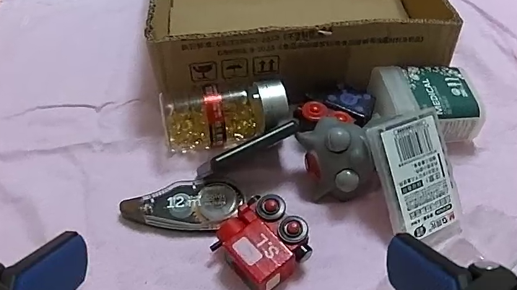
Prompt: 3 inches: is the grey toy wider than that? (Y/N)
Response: N

